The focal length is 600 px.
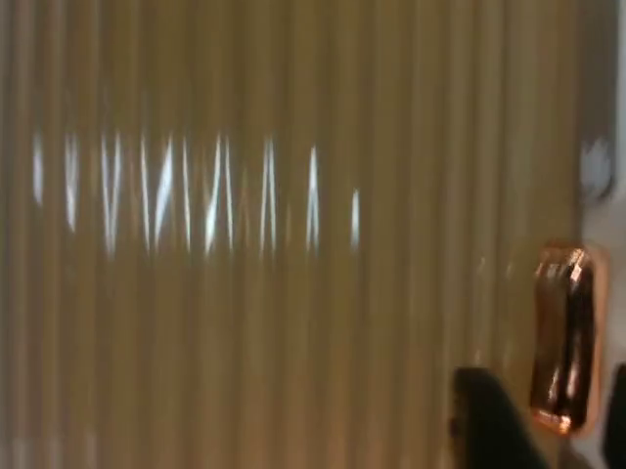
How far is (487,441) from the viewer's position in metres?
0.087
